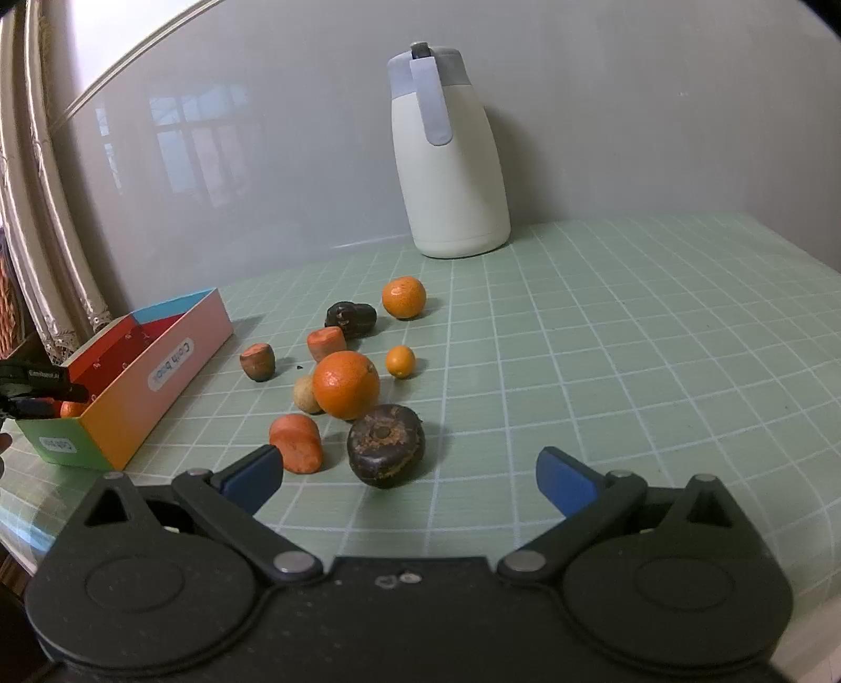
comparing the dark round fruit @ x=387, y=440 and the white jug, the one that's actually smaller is the dark round fruit.
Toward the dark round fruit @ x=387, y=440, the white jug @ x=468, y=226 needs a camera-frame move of 8 centimeters left, 19 centimeters down and 25 centimeters back.
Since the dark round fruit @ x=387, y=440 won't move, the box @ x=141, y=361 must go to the right in the image to meet it.
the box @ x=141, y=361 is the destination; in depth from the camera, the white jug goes closer
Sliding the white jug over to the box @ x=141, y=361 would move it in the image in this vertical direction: down.
